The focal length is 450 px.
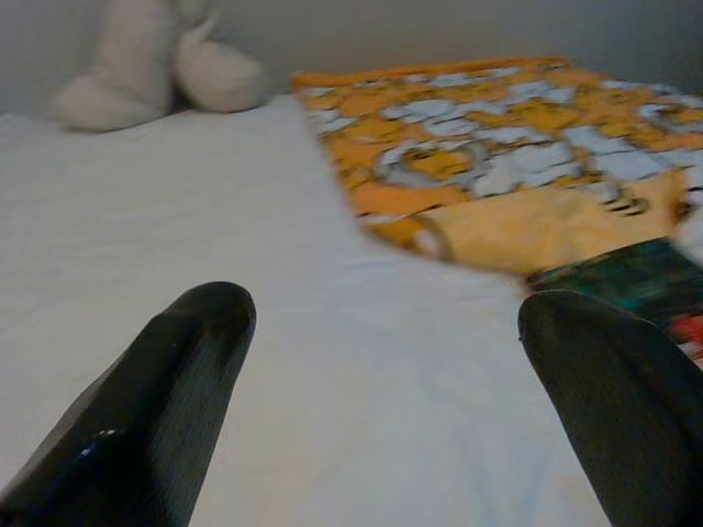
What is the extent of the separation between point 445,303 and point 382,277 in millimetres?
72

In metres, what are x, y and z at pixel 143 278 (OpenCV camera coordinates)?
(-0.226, 0.016, 0.475)

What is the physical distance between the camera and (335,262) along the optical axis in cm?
47.6

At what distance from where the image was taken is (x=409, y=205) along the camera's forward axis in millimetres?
543

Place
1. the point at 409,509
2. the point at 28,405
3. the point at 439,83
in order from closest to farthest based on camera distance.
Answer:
the point at 409,509, the point at 28,405, the point at 439,83

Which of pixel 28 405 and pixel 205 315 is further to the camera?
pixel 28 405

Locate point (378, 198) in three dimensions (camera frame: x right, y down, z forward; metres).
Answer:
(0.028, -0.083, 0.570)

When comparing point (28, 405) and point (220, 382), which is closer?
point (220, 382)

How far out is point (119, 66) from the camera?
3.016 ft

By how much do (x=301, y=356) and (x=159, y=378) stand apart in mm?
310

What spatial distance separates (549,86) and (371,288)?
80.1 cm

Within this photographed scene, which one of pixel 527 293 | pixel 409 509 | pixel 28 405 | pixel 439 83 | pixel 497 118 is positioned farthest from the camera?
pixel 439 83

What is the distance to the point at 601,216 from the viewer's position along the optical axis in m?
0.45

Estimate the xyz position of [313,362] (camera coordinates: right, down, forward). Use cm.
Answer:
(-3.5, 8.0, 36.1)

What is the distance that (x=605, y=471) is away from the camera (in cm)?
7.5

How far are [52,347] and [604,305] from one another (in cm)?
44.0

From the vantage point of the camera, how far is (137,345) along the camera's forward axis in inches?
2.80

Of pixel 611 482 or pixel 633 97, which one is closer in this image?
pixel 611 482

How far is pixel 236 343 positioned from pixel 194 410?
0.88 inches

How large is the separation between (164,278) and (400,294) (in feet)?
0.82

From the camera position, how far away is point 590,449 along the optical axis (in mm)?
79

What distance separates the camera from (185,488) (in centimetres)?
7.1

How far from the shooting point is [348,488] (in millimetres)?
274
